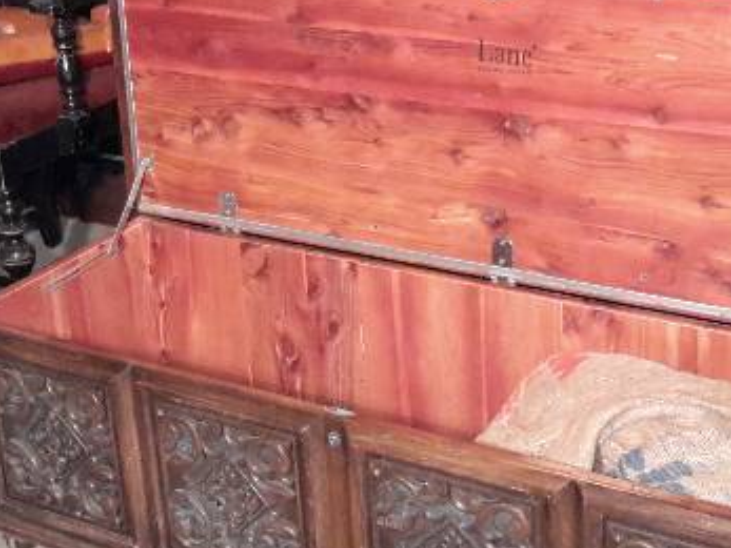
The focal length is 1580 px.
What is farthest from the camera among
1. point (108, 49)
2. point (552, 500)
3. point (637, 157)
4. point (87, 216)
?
point (87, 216)

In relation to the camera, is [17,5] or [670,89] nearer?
[670,89]

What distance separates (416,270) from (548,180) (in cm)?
26

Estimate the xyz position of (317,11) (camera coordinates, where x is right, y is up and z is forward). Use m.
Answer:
(-0.07, 0.36, 2.17)

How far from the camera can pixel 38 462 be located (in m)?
2.12

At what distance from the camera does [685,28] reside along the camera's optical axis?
1899 mm

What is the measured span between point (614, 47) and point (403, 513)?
63 cm

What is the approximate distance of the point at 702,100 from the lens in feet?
6.31

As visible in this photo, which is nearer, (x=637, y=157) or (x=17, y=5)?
(x=637, y=157)

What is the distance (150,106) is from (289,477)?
2.53 ft

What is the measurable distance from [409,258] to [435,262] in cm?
4

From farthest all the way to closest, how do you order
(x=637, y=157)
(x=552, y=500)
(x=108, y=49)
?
(x=108, y=49) > (x=637, y=157) > (x=552, y=500)

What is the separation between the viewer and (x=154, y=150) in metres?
2.43

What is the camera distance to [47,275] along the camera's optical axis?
227cm

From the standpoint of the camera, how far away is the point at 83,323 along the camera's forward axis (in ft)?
7.77

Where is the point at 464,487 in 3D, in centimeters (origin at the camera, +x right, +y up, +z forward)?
(11, -23, 173)

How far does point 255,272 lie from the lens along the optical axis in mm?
2376

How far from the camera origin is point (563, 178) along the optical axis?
207 cm

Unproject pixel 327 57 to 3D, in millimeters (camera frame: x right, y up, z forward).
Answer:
(-53, 299, 2195)

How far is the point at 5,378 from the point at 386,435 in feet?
1.96

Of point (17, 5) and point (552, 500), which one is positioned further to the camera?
point (17, 5)

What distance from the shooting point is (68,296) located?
2.32 m

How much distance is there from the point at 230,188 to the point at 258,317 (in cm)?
20
